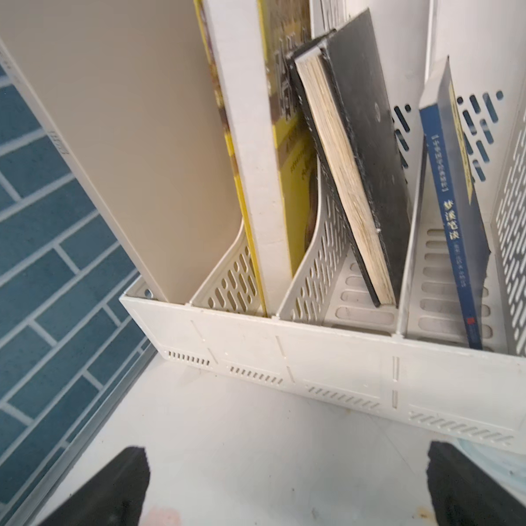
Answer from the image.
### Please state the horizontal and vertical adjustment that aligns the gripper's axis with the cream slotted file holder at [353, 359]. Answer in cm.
Right 4.4 cm, down 4.2 cm.

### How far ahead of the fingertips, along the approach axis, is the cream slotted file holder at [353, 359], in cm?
8.9 cm.

